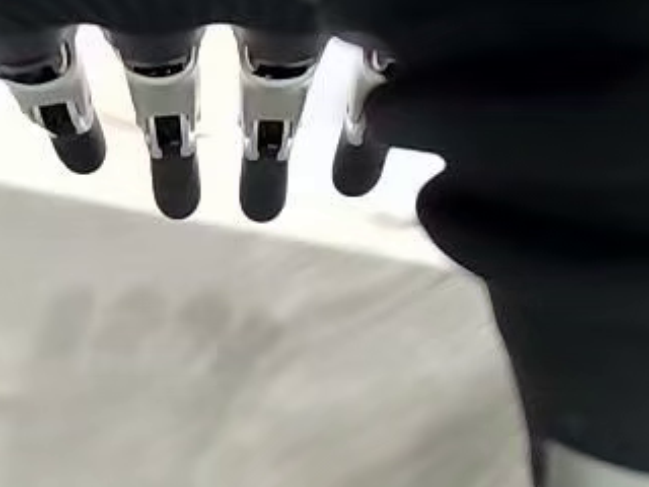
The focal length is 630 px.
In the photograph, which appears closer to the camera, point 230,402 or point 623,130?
point 623,130

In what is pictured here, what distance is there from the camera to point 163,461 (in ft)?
0.871

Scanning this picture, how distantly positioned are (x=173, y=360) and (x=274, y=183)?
111 mm

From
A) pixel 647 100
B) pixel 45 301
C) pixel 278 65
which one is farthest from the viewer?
pixel 45 301

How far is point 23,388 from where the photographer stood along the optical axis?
24.1cm

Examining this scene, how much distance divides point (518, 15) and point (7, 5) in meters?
0.070

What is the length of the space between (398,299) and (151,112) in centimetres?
15.2

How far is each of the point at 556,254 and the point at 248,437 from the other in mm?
233

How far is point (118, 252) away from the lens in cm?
23.6

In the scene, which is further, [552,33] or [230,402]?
[230,402]

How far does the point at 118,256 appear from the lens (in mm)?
237

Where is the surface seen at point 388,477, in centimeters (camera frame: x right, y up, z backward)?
(2.9, -11.0, -29.7)

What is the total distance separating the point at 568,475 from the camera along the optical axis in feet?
0.271

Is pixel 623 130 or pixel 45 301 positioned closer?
pixel 623 130

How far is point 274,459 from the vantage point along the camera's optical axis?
0.279 m

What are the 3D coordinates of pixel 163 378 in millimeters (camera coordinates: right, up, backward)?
(-67, -57, -255)

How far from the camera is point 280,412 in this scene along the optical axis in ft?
0.896

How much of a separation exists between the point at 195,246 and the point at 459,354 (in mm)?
127

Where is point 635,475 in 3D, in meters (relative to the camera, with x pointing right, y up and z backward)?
(0.034, -0.026, -0.075)

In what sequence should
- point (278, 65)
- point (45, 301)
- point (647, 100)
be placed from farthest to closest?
point (45, 301) → point (278, 65) → point (647, 100)

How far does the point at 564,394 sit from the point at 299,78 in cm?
9.8

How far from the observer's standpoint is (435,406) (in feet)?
0.958

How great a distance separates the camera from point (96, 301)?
0.239 m
